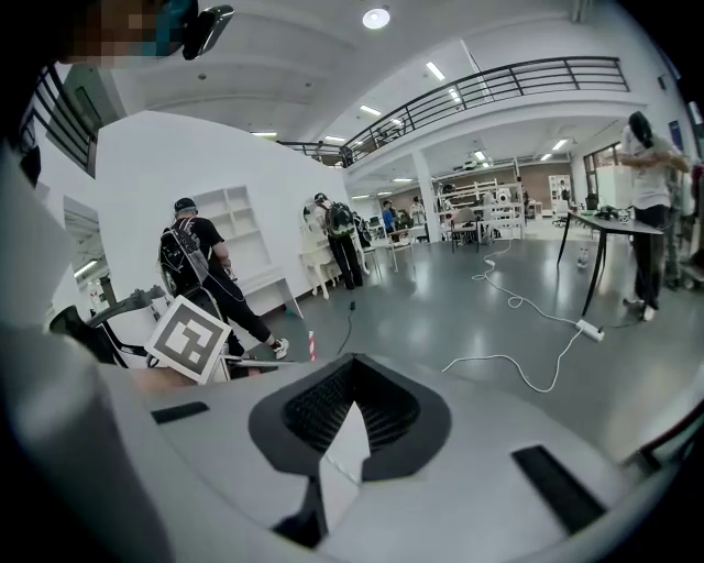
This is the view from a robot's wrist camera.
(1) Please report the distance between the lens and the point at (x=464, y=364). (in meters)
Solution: roughly 0.89 m
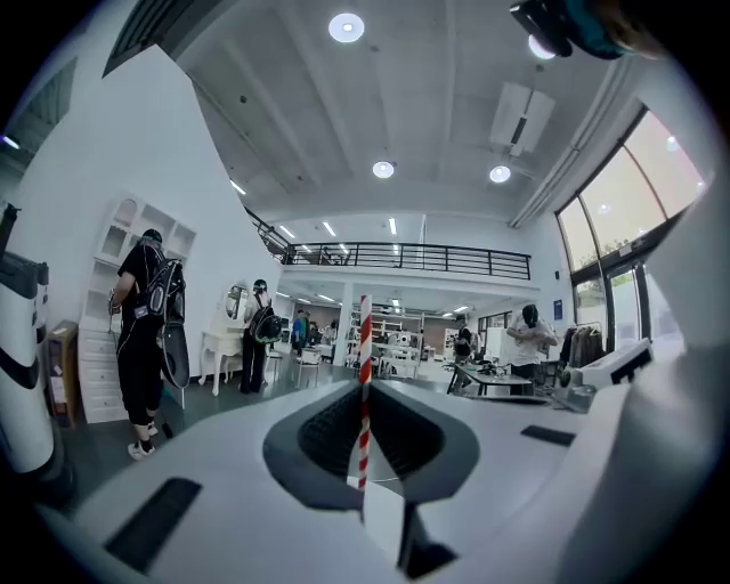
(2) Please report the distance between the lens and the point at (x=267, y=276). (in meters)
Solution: roughly 3.08 m
